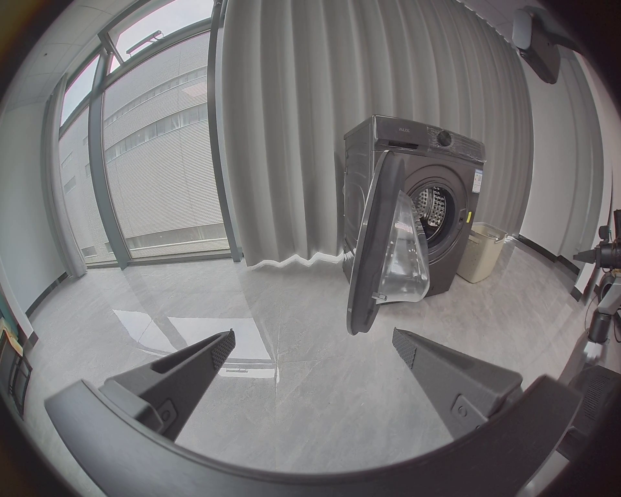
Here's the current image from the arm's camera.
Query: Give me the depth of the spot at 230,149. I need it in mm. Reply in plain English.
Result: 840 mm from the camera.
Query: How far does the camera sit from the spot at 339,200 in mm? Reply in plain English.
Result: Maybe 1046 mm.
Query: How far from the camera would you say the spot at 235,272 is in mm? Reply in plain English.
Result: Somewhere near 1162 mm.
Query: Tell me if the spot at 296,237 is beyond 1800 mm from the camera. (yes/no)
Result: No.
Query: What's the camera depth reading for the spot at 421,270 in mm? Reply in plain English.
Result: That's 281 mm.
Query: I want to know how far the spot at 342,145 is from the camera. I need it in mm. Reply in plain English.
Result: Close to 912 mm.
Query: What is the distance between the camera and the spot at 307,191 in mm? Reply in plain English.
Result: About 1020 mm.
